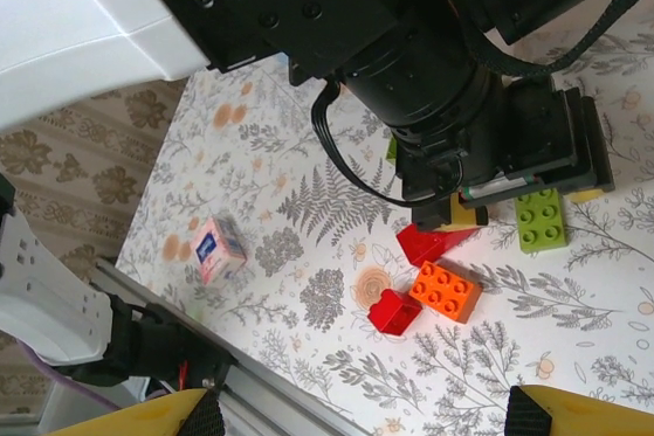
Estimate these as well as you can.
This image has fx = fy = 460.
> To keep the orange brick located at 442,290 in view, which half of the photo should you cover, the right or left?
Left.
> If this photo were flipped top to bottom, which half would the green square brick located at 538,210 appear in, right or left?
Right.
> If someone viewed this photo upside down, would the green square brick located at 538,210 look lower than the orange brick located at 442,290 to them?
Yes.
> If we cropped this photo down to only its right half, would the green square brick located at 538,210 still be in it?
Yes.
